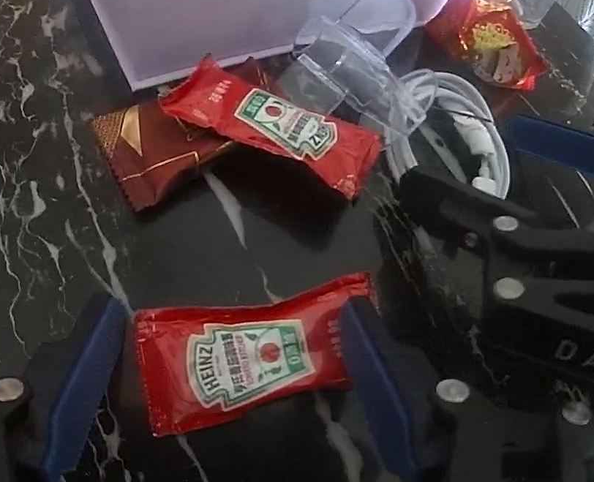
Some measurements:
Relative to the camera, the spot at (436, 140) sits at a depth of 18.6 centimetres.
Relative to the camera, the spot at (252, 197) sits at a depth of 15.2 centimetres.
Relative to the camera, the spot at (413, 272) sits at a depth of 15.5 centimetres.
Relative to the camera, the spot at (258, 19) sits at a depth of 16.3 centimetres.
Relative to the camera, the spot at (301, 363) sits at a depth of 12.3 centimetres.
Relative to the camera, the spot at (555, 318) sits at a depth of 9.2 centimetres.
